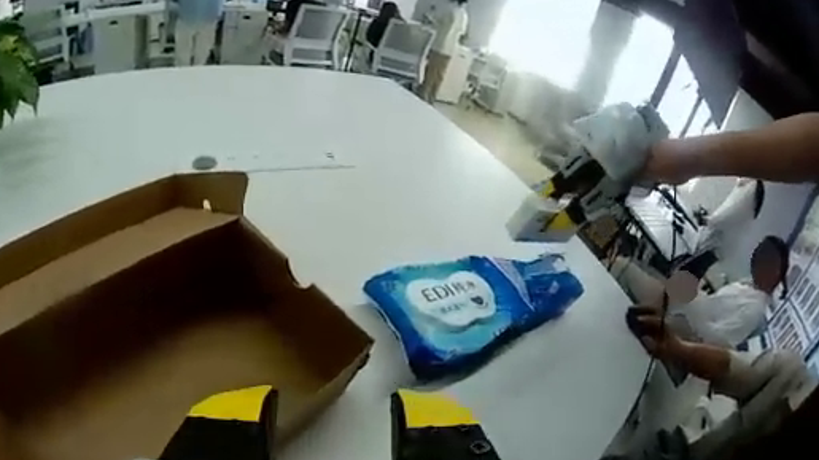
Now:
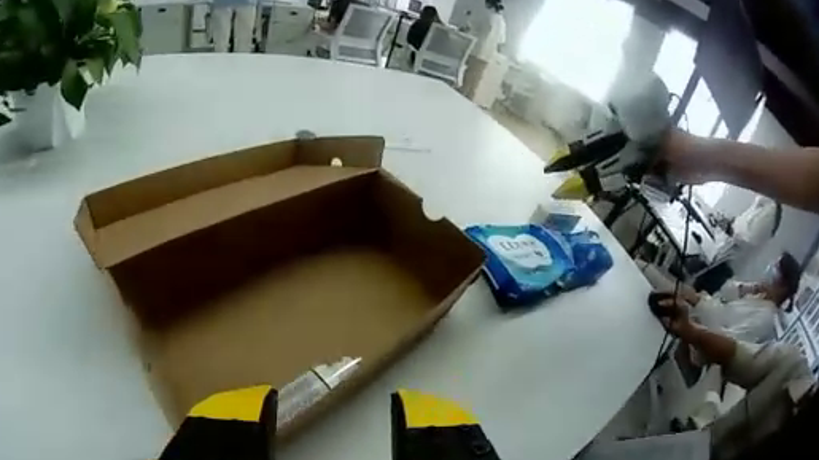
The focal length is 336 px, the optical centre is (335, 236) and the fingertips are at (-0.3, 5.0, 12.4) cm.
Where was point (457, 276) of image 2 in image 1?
[344, 354]
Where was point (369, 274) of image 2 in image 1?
[242, 348]
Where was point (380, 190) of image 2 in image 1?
[244, 242]
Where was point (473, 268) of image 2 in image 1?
[361, 348]
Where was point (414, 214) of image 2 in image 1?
[281, 276]
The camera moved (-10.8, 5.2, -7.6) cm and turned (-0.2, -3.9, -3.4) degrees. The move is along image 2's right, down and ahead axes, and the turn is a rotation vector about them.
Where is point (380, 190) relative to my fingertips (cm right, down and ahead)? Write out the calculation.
Match in image 1: (244, 242)
Lens distortion: small
With the camera's turn undone = (244, 242) rotated by (0.2, 3.9, 3.4) degrees = (268, 236)
Disparity in x = 268 - 380 = -112 px
Pixels from centre = 268 - 335 = -67 px
Depth = (focal length * move right - pixels from centre * move ahead) / disparity = (336 * (-10.8) - (-67) * (-7.6)) / (-112) = (-3628.8 - 509.2) / (-112) = -4138 / (-112) = 36.9 cm
Right of the camera: about 5.1 cm
Down from the camera: about -5.2 cm
From the fingertips = (right, down, depth) - fingertips = (5.1, -5.2, 36.9) - (-0.3, 5.0, 12.4) = (5.4, -10.2, 24.5) cm
Between the fingers? no
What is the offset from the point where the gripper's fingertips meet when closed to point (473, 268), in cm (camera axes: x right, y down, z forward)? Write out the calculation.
Match in image 1: (361, 348)
Lens distortion: too large to triangulate
Estimated depth: about 30.7 cm
Right of the camera: about 13.4 cm
Down from the camera: about 3.1 cm
From the fingertips = (right, down, depth) - fingertips = (13.4, 3.1, 30.7) - (-0.3, 5.0, 12.4) = (13.7, -1.9, 18.3) cm
Between the fingers? no
